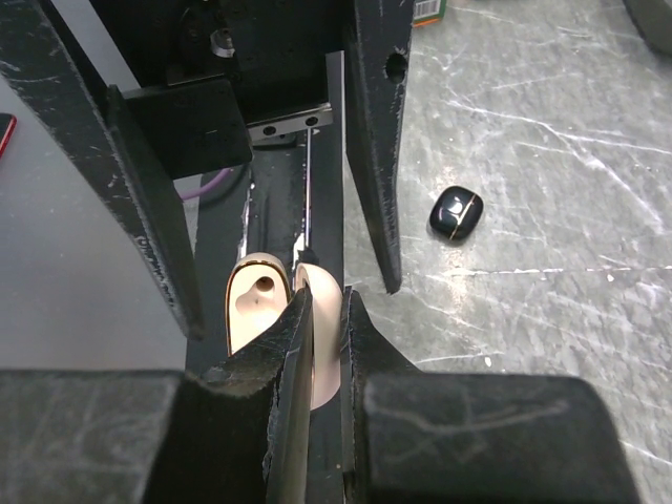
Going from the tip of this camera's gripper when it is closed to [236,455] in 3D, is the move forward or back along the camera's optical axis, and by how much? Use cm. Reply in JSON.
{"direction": "back", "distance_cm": 9.3}

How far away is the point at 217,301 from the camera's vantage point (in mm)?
418

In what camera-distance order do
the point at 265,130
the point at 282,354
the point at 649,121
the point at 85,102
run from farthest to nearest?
the point at 649,121
the point at 265,130
the point at 85,102
the point at 282,354

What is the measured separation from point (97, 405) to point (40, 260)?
53.5 cm

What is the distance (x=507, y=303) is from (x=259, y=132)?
303 mm

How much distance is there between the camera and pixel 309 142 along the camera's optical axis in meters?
0.467

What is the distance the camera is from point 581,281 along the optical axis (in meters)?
0.390

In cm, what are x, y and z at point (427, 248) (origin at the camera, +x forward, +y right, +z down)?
(41.6, 8.5, -0.1)

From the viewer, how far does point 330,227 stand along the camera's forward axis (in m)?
0.436

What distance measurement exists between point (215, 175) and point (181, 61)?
0.321 meters

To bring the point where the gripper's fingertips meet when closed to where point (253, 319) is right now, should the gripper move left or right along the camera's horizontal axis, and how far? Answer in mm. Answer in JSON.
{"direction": "left", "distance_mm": 27}

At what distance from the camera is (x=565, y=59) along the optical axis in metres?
0.462

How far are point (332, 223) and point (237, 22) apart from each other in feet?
1.011

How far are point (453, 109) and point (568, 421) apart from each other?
1.550 ft

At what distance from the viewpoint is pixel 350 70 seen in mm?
137

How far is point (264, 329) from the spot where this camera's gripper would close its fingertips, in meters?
0.026

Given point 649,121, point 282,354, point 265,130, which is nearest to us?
point 282,354

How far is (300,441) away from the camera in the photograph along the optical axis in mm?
105

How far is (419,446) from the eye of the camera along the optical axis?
0.030 meters

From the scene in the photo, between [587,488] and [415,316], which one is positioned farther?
[415,316]

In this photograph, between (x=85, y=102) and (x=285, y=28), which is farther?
(x=285, y=28)

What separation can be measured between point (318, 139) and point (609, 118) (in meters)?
0.314

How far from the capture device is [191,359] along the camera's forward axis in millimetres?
404

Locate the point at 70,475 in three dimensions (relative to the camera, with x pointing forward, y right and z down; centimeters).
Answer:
(2.9, -2.0, 1.6)

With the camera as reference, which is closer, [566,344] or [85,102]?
[85,102]

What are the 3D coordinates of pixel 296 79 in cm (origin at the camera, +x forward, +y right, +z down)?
(16.5, -1.9, -6.9)

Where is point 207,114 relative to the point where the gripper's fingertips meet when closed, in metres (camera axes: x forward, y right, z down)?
(0.013, -0.048, -0.072)
